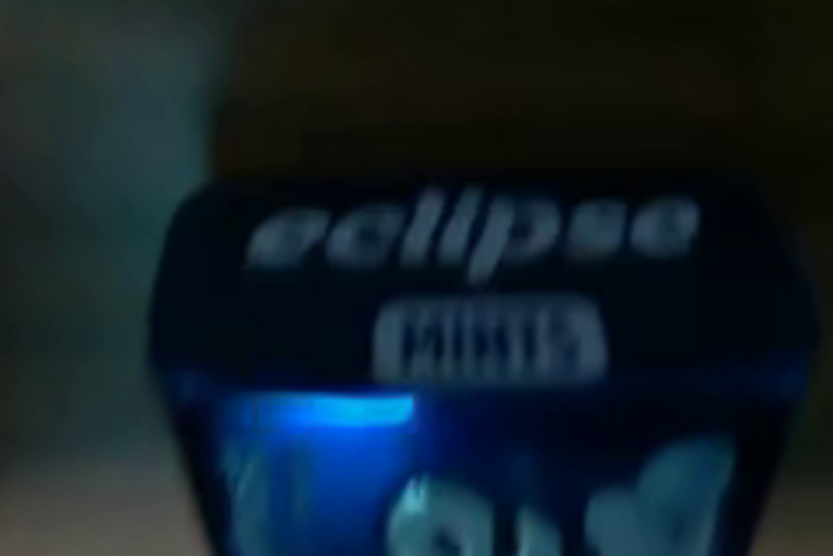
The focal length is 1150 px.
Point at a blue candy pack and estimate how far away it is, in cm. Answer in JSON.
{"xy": [481, 365], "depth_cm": 6.9}
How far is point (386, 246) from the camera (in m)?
0.075
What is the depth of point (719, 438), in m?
0.070
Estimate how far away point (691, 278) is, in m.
0.073
